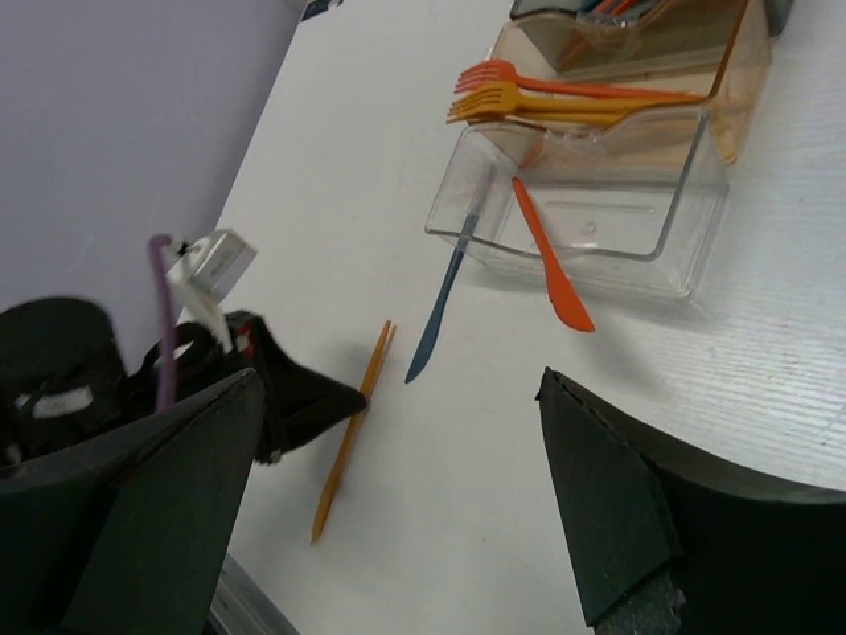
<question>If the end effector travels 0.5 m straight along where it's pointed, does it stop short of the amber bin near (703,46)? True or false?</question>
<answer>false</answer>
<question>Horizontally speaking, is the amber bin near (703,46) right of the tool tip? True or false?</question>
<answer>true</answer>
